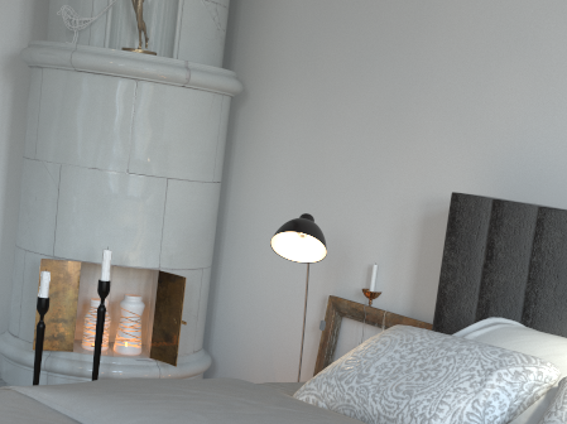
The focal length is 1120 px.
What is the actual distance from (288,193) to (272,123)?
288mm

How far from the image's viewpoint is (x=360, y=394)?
7.74 ft

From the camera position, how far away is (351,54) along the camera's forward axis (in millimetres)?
3869

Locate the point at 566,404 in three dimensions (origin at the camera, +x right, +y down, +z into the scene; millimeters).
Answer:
(544, 368, 2097)

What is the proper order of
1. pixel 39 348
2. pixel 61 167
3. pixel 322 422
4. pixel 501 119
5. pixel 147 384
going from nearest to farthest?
pixel 322 422 → pixel 147 384 → pixel 501 119 → pixel 39 348 → pixel 61 167

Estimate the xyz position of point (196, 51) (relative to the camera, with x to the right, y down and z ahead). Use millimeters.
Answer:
(-295, -551, 4007)

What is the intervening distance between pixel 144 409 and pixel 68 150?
1945 millimetres

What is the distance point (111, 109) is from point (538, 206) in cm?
157

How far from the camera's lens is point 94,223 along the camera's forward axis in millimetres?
3880

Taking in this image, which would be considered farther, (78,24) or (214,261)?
(214,261)

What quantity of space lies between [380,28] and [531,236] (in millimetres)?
1096

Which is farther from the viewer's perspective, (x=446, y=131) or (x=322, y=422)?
(x=446, y=131)

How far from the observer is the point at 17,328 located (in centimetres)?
405

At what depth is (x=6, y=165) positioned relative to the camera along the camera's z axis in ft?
14.5

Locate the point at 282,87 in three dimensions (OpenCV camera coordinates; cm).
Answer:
(0, -45, 418)

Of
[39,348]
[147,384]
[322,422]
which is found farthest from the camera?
[39,348]

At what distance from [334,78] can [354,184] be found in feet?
1.29

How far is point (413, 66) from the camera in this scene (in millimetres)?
3615

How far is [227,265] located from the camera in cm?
439

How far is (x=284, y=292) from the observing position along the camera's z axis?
13.4 ft

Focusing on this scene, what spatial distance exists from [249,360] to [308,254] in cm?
121

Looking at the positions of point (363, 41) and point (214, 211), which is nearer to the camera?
point (363, 41)

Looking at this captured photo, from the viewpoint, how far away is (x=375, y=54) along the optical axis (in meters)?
3.77
